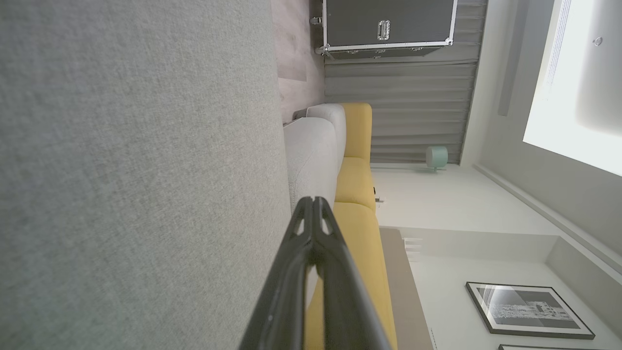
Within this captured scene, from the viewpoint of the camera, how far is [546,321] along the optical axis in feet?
4.51

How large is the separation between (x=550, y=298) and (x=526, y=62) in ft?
8.31

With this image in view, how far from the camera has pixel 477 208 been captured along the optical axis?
7.496ft

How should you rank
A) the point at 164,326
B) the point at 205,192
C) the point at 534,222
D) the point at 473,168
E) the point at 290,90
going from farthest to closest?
1. the point at 473,168
2. the point at 534,222
3. the point at 290,90
4. the point at 205,192
5. the point at 164,326

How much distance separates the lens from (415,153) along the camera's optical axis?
3.63 metres

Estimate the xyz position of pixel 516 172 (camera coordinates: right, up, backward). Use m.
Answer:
(2.385, 0.142, -2.672)

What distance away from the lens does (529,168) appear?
2479mm

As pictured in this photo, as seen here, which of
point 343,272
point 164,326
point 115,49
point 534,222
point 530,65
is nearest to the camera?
point 343,272

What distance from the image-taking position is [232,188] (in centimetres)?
19.9

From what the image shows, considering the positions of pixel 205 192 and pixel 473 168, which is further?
pixel 473 168

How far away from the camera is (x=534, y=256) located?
1.91 m

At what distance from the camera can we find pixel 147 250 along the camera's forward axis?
4.71 inches

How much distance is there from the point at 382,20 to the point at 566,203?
231.6cm

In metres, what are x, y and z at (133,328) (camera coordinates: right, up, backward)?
(-0.088, -0.071, -0.113)

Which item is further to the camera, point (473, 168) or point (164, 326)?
point (473, 168)

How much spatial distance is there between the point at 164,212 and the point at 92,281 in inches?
1.78

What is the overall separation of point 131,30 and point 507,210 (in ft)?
9.58

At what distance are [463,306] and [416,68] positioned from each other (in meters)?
2.92

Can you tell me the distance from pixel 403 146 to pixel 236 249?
3763 millimetres

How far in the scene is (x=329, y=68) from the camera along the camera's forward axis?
10.924ft

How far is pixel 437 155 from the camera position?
10.046 feet

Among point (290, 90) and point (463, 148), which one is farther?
point (463, 148)

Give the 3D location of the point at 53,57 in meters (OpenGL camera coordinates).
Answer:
(-0.089, 0.044, -0.076)
